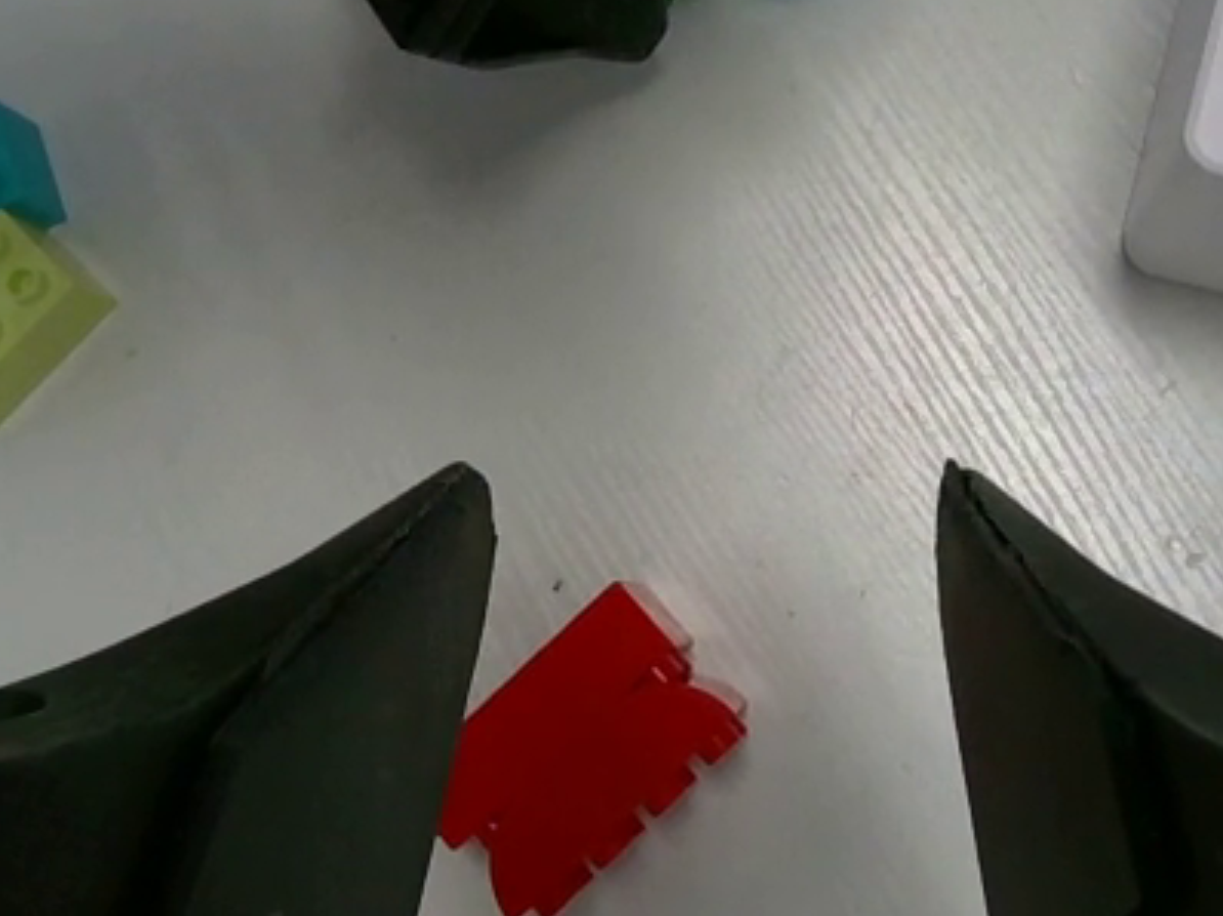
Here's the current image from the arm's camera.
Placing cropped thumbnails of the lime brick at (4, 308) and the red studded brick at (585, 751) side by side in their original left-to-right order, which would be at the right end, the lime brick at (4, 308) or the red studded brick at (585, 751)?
the red studded brick
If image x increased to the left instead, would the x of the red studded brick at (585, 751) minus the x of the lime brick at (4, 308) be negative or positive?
negative
